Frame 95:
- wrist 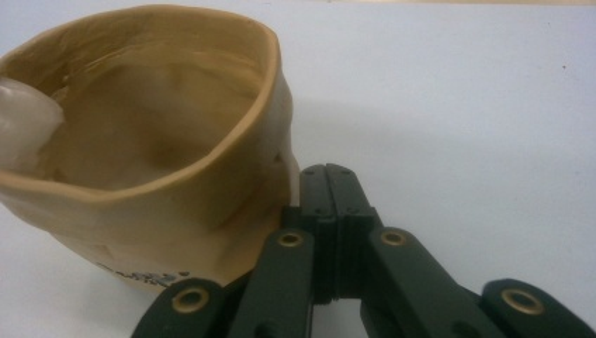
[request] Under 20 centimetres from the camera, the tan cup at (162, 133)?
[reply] yes
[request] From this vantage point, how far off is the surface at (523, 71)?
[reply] The camera is 16.8 centimetres from the surface at (523, 71).
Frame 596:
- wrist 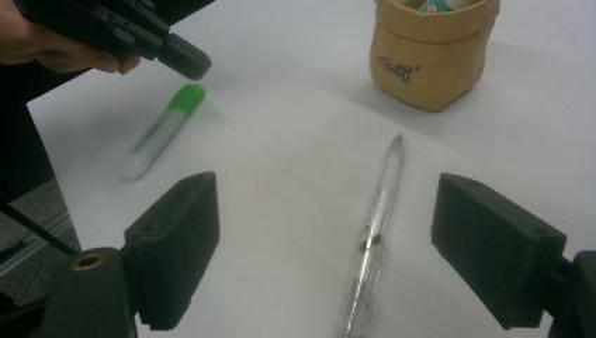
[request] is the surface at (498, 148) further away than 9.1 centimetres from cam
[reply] yes
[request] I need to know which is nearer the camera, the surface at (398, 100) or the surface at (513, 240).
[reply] The surface at (513, 240) is closer.
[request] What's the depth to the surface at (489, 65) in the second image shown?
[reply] Its depth is about 25.4 centimetres.
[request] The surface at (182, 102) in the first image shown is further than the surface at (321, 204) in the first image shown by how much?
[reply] Around 3.7 centimetres deeper.
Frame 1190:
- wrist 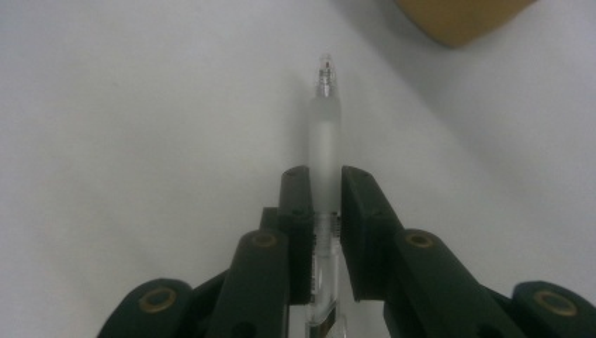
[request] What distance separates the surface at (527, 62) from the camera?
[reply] Close to 12.9 centimetres.
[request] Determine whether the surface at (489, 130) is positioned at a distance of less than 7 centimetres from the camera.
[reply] no
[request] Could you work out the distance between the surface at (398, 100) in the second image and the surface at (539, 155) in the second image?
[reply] Approximately 10.3 centimetres.
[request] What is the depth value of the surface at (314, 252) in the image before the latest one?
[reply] 18.3 centimetres, roughly.
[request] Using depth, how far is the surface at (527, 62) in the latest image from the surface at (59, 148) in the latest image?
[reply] I'd say 20.0 centimetres.
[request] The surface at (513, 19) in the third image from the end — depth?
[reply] 19.6 centimetres, roughly.
